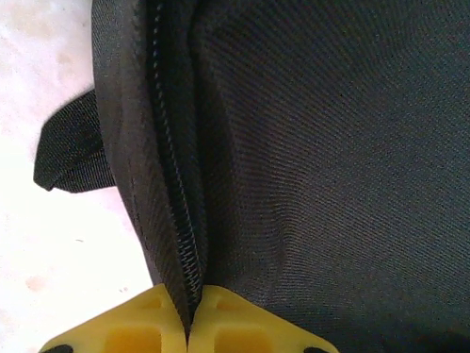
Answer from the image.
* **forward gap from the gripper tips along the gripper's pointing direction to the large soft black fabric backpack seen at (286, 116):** 0.09 m
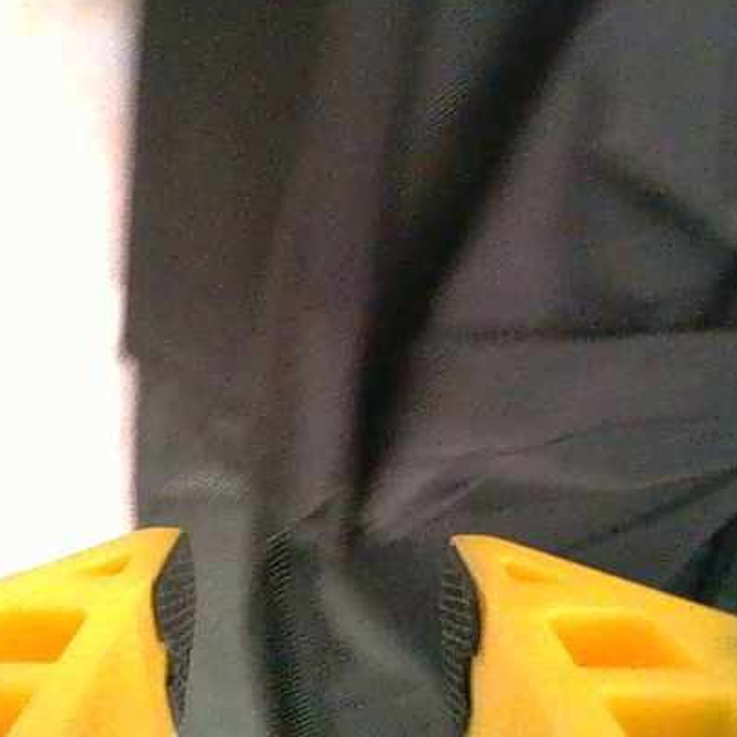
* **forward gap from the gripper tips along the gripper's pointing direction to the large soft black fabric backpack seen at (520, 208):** 0.07 m
